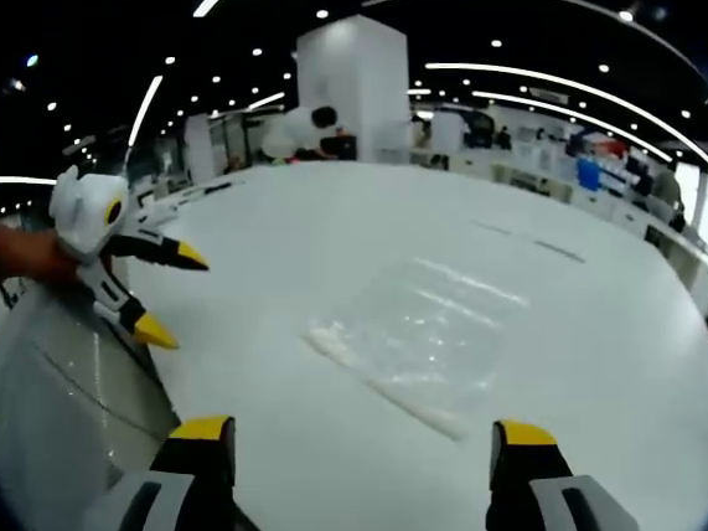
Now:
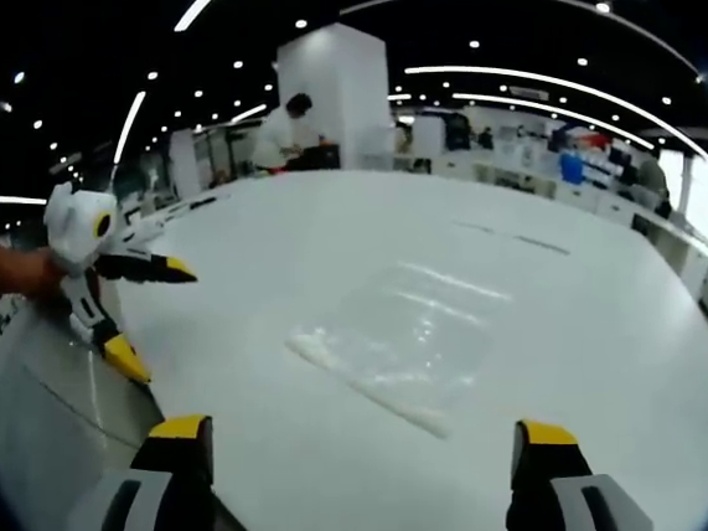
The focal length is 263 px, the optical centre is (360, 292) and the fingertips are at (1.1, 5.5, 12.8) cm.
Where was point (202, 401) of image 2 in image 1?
[216, 393]
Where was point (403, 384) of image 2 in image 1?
[419, 385]
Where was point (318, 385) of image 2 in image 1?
[334, 381]
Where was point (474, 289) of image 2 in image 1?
[490, 291]
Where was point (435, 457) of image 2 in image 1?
[449, 461]
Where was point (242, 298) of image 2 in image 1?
[257, 288]
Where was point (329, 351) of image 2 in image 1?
[346, 347]
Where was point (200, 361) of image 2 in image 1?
[213, 351]
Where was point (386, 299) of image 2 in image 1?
[401, 297]
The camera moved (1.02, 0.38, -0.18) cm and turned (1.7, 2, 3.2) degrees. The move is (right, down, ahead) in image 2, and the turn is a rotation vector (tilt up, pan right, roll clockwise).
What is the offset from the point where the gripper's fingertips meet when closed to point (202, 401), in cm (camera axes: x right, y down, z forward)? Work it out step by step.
In image 1: (216, 393)
Lens distortion: too large to triangulate
Depth by eye ~ 18.8 cm
Right of the camera ~ -13.9 cm
Down from the camera ~ 9.6 cm
Offset = (right, down, depth) - fingertips = (-13.9, 9.6, 18.8) - (1.1, 5.5, 12.8) = (-15.0, 4.1, 6.0) cm
Between the fingers? no
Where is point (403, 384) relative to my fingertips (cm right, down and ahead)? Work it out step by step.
In image 1: (419, 385)
Lens distortion: too large to triangulate
Depth by eye ~ 20.4 cm
Right of the camera ~ 3.5 cm
Down from the camera ~ 7.5 cm
Offset = (right, down, depth) - fingertips = (3.5, 7.5, 20.4) - (1.1, 5.5, 12.8) = (2.4, 2.0, 7.6) cm
Between the fingers? no
